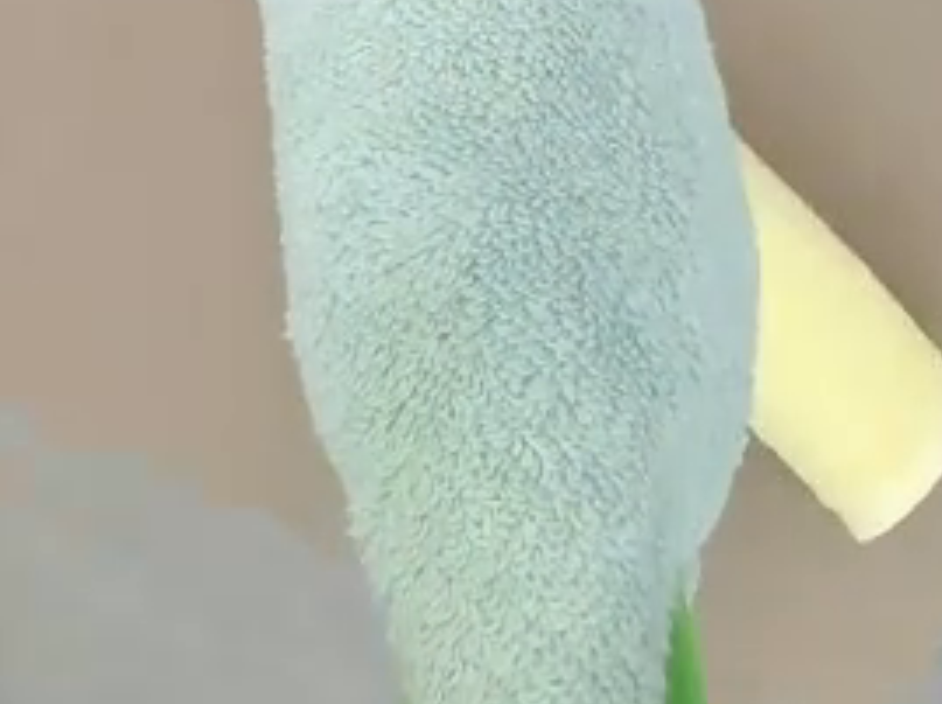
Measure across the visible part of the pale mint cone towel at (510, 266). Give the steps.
True size ≈ 5.5 cm
Opposite edges: (284, 294), (750, 238)
Apparent size = √((750 − 284)² + (294 − 238)²) = 469 px
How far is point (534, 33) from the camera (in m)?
0.141
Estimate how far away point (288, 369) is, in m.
0.610
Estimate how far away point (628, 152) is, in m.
0.139
